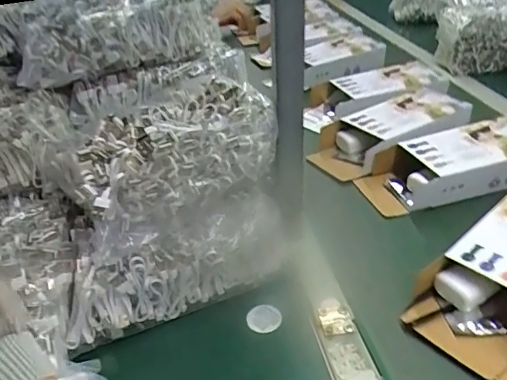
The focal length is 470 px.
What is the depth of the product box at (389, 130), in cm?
72.7
